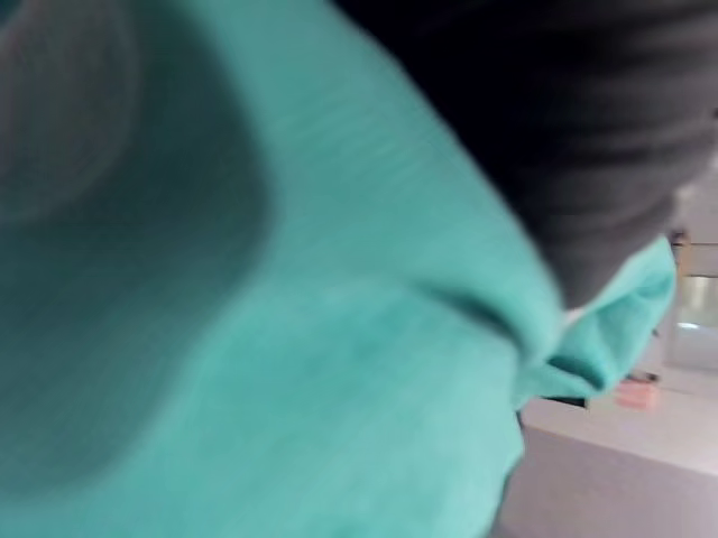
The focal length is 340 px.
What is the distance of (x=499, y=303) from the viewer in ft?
0.21

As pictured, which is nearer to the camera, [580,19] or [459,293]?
[580,19]

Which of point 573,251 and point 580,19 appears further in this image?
point 573,251

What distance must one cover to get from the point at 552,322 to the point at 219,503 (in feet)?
0.22

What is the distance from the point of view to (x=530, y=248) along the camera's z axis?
0.07 metres

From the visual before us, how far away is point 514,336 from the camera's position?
69 millimetres

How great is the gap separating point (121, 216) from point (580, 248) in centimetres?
8.0

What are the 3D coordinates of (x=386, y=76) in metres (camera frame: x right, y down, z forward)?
(0.002, -0.028, 0.046)

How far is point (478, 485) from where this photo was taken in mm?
71

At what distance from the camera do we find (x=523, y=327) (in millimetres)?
68

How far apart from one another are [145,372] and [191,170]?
2.9 cm

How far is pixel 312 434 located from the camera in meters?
0.06

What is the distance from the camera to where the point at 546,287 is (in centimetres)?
6.8

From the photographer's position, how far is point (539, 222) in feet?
0.21

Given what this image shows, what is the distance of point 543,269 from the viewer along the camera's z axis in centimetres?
6.7

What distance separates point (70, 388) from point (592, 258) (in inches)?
3.58

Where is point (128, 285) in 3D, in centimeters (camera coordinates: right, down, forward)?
(-3.4, 0.1, 4.9)

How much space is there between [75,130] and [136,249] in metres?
0.02

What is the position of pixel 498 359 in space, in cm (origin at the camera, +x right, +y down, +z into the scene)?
(2.6, 1.6, 6.8)

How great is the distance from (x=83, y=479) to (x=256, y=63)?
0.192 feet
